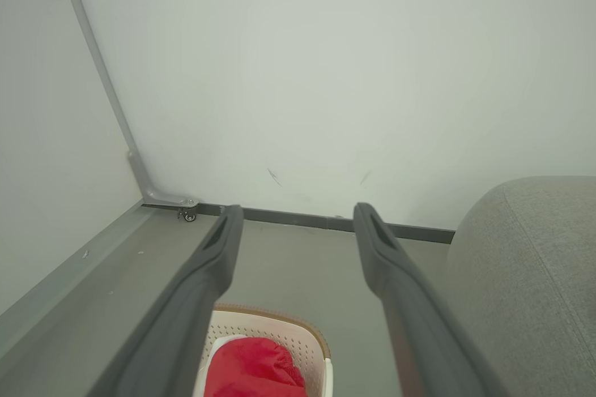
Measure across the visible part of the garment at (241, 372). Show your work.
True span ≈ 15.2 cm
Endpoints: (207, 372), (299, 372)
Apparent span = 299 − 207 = 92 px
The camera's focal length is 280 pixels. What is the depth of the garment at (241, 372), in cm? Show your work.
Distance = focal length × true span / apparent span = 280 × 15.2 / 92 = 46.3 cm
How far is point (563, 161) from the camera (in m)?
0.581
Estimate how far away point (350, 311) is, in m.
0.637
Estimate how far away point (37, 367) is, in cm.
59.6
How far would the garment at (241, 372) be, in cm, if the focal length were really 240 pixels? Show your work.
Distance = focal length × true span / apparent span = 240 × 15.2 / 92 = 39.7 cm
